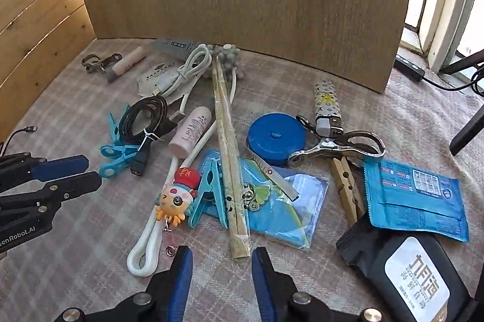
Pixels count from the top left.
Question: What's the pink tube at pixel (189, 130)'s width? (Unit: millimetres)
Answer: 21

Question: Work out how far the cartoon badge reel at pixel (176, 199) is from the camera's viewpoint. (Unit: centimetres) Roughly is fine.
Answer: 17

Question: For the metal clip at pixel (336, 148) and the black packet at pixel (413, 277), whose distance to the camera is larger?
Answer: metal clip

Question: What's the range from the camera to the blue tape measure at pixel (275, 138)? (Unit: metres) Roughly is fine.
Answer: 0.19

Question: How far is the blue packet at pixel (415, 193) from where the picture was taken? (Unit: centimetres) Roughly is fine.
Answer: 15

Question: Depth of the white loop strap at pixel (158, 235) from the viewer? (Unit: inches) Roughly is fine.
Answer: 7

